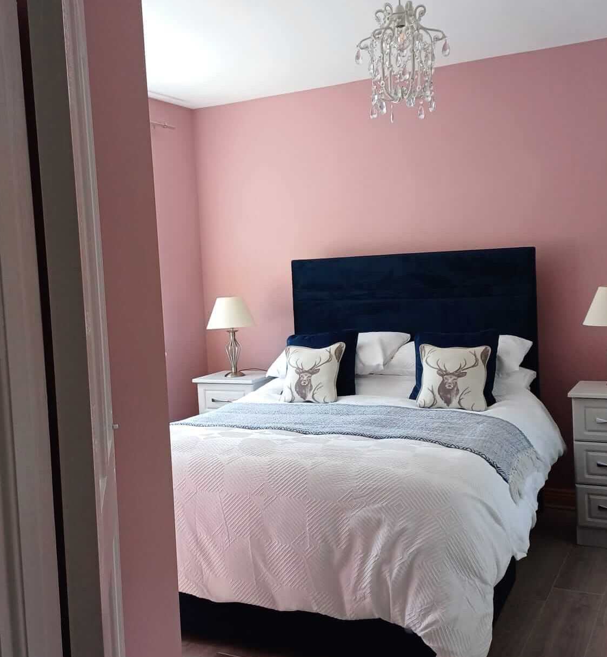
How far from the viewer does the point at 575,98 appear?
4192mm

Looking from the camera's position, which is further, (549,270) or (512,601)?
(549,270)

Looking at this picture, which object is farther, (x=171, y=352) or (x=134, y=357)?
(x=171, y=352)

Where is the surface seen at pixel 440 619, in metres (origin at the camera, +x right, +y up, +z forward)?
(0.42, -0.90, 2.37)

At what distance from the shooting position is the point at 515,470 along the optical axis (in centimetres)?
301

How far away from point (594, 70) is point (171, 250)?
274 centimetres

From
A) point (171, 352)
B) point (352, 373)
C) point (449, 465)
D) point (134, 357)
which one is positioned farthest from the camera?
point (171, 352)

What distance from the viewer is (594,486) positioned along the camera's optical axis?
12.2 ft

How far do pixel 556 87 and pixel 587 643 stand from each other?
286 centimetres

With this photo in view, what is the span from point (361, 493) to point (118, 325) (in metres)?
1.10

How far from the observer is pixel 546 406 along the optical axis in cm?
441

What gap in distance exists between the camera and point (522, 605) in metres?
3.10

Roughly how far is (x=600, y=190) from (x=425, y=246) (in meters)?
1.00

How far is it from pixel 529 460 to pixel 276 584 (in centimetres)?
126

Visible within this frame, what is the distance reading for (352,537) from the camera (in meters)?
2.52

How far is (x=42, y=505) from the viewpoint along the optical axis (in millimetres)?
1008

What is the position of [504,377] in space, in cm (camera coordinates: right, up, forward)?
(105, -26, 405)

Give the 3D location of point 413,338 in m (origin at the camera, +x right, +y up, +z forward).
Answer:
(0.64, -0.06, 4.50)

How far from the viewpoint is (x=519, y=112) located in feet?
14.2

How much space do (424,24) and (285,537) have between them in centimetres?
255

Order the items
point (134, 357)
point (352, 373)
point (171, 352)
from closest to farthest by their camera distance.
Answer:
point (134, 357) → point (352, 373) → point (171, 352)

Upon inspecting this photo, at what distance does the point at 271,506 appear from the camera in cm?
266

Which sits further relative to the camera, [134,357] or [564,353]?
[564,353]
